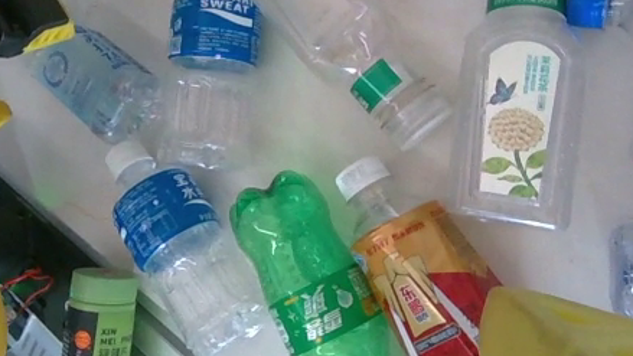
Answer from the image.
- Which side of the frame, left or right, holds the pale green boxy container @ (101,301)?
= left
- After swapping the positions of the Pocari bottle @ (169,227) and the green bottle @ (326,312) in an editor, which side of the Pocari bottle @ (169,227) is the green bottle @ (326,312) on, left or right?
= left
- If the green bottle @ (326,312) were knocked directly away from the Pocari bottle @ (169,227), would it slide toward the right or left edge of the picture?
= right
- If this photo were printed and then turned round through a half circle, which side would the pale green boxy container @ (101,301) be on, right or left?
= right
